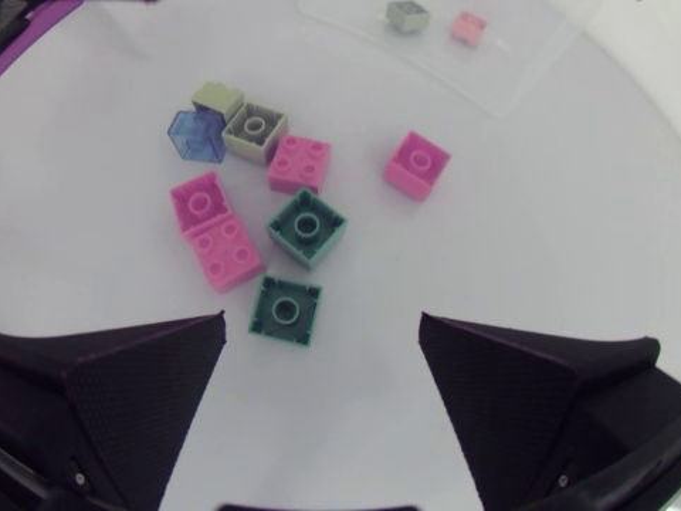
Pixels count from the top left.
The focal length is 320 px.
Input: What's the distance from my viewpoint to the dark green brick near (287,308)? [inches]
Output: 6.4 in
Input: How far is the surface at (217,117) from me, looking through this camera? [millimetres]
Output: 180 mm
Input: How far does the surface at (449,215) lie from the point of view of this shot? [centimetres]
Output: 20.2 cm
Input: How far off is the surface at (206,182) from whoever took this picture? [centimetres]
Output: 17.5 cm
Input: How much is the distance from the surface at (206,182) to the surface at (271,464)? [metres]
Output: 0.168 m
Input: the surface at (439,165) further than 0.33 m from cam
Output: No
